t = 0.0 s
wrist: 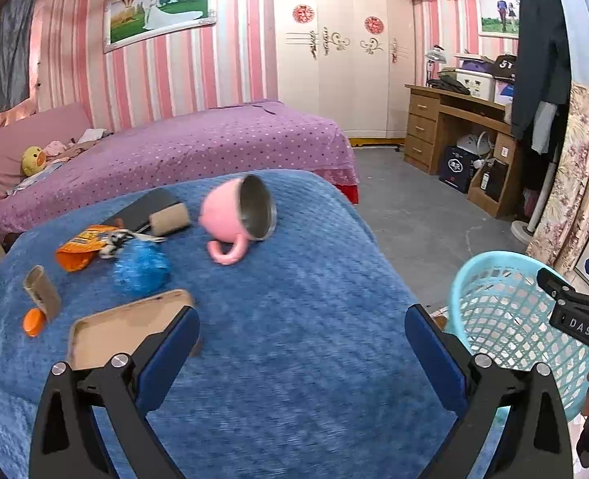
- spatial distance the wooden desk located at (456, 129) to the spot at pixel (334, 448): 2220 millimeters
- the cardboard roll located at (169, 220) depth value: 312 millimeters
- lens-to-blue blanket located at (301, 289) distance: 233 millimeters
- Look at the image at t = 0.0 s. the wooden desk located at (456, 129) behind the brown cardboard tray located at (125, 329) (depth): 1416 millimeters
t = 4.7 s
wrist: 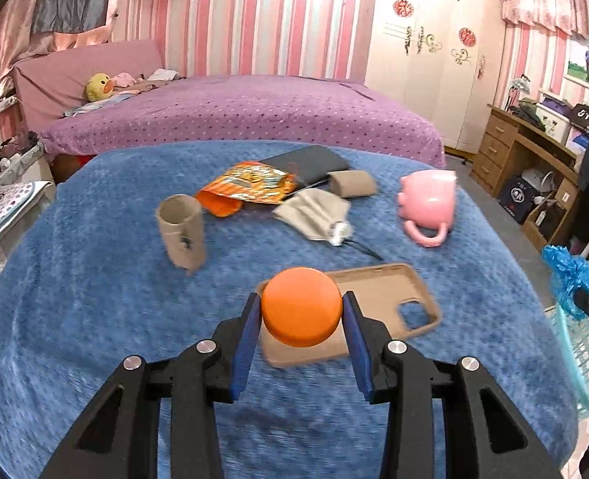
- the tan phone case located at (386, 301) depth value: 202 millimeters
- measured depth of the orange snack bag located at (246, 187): 277 millimeters
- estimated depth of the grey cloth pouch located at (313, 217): 257 millimeters
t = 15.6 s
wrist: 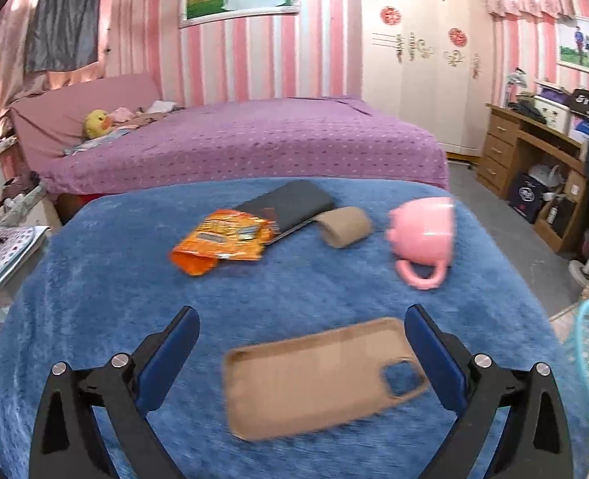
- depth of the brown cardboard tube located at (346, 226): 285 millimeters
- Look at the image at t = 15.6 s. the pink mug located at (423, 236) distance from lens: 229 millimeters
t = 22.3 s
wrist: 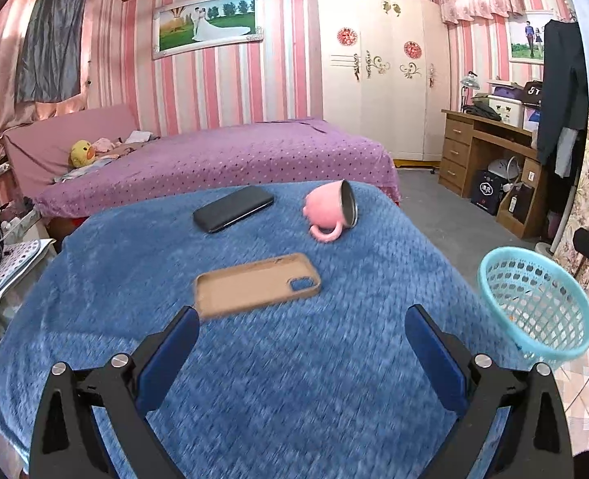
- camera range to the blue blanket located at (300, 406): 173 millimeters
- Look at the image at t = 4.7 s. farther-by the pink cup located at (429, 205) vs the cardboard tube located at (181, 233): 69 millimeters
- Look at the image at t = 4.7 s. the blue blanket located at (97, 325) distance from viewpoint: 155 millimeters
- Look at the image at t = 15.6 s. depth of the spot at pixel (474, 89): 1764 millimeters
